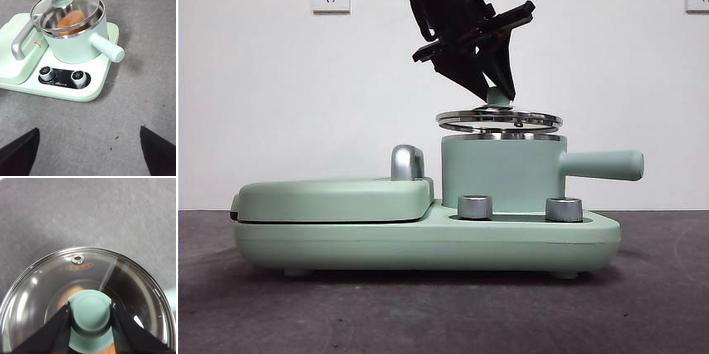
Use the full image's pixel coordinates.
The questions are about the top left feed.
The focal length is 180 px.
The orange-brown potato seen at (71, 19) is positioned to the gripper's left.
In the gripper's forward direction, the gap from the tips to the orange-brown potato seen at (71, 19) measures 0.324 meters.
